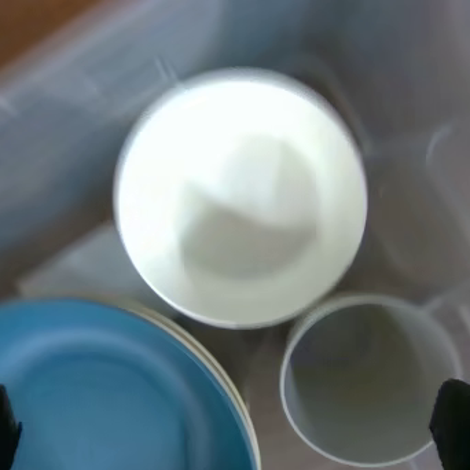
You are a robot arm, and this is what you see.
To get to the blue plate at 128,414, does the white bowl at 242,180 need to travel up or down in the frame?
down
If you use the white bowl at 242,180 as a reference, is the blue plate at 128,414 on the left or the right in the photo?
left
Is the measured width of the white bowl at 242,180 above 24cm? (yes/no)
no
